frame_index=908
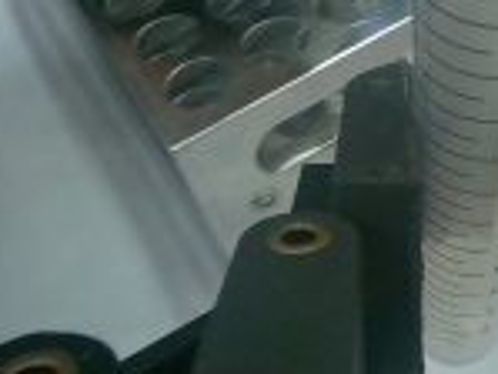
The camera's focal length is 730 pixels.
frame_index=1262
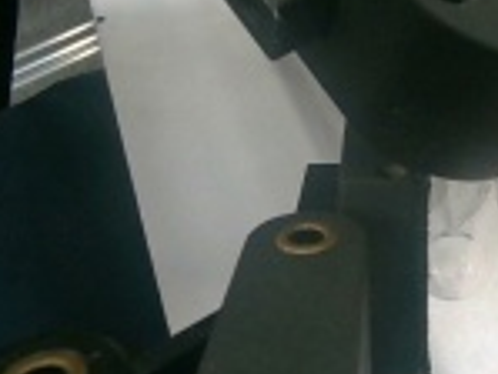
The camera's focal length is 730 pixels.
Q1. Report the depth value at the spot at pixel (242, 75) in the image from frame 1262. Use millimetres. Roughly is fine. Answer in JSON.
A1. {"answer_mm": 267}

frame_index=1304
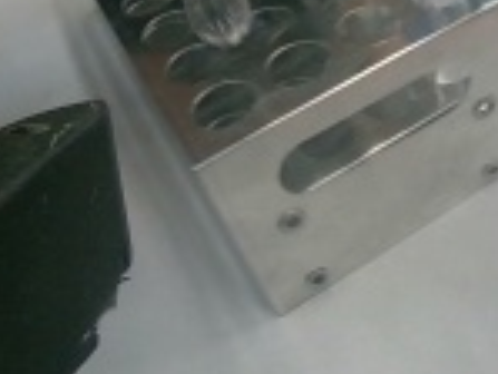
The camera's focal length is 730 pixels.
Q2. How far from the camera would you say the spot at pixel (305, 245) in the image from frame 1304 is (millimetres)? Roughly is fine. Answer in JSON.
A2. {"answer_mm": 226}

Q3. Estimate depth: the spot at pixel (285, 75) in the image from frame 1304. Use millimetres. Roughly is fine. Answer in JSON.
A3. {"answer_mm": 205}

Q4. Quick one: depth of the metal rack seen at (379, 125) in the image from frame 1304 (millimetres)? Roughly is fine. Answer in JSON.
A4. {"answer_mm": 216}

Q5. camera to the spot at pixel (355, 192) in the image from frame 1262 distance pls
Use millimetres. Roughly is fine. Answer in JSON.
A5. {"answer_mm": 80}

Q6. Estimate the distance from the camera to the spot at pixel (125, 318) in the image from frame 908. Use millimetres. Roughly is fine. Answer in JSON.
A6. {"answer_mm": 251}

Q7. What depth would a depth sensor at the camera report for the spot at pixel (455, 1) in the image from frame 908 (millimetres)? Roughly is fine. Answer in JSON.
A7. {"answer_mm": 66}

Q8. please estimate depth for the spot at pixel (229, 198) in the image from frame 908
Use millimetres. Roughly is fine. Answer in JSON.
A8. {"answer_mm": 208}

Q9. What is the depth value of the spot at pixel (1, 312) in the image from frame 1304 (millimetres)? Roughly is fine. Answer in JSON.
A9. {"answer_mm": 74}

